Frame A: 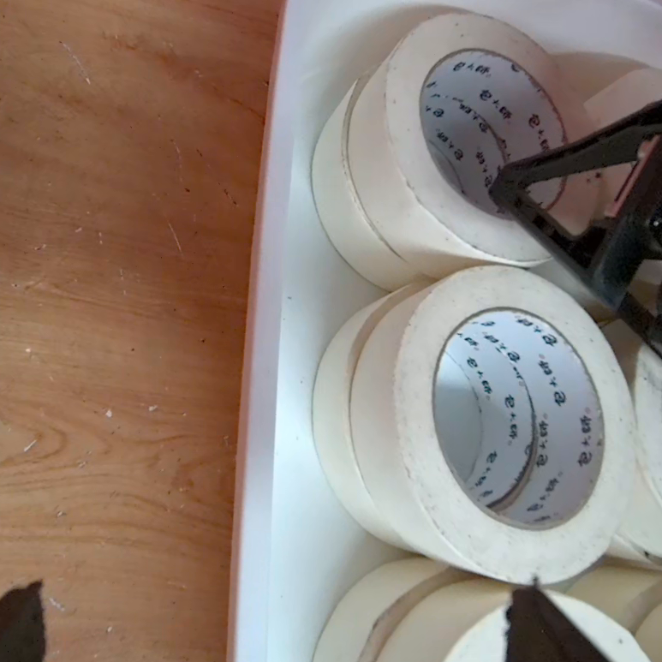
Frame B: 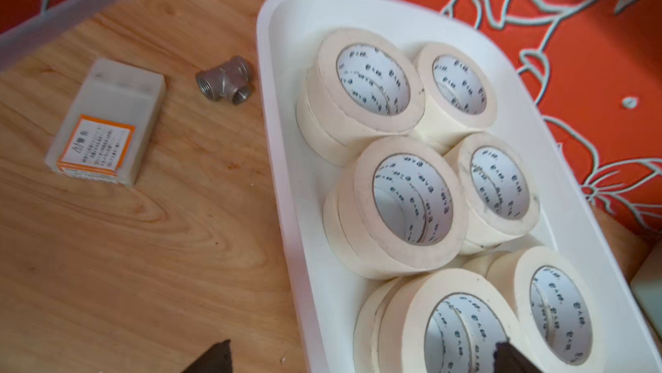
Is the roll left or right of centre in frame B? right
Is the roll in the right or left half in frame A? right
